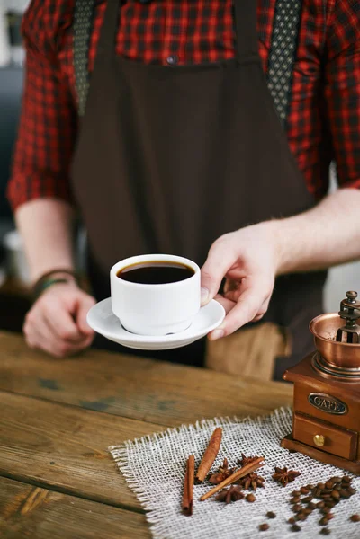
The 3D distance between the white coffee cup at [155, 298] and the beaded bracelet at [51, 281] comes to 43 cm.
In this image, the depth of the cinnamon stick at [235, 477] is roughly 87 cm.
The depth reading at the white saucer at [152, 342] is 85 cm.
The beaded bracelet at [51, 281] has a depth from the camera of 125 cm.
